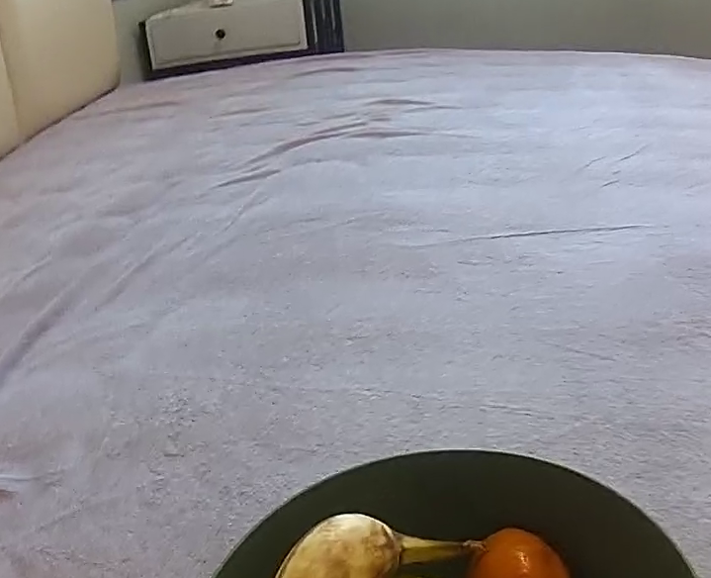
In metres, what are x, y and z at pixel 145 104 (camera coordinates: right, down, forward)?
(-0.429, -0.392, 1.458)

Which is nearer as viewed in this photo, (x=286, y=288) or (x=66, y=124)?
(x=286, y=288)

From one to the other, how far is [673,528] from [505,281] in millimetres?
298

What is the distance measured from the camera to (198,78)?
160.1 cm

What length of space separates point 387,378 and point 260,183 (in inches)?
18.21

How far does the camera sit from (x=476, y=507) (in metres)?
0.320

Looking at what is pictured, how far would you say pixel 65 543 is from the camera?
39.7cm

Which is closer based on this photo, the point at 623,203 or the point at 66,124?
the point at 623,203

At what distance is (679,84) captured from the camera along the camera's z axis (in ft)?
3.937

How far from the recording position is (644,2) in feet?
6.779

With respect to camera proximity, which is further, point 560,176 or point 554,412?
point 560,176

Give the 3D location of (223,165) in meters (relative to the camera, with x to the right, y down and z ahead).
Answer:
(-0.180, -0.173, 1.001)

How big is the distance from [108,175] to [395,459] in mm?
864

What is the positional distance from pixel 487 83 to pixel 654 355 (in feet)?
2.833

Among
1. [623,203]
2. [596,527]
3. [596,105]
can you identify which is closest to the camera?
[596,527]

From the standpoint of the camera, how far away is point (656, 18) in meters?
2.078

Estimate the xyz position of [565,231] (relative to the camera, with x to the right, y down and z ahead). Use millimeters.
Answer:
(201, -60, 698)

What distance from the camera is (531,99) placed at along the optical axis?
1.139 metres

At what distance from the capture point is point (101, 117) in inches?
56.30

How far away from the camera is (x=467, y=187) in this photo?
820 millimetres

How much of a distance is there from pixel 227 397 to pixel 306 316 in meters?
0.116

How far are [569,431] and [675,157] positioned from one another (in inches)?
22.42

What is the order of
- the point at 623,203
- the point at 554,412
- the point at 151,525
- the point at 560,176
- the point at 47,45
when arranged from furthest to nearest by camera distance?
the point at 47,45, the point at 560,176, the point at 623,203, the point at 554,412, the point at 151,525
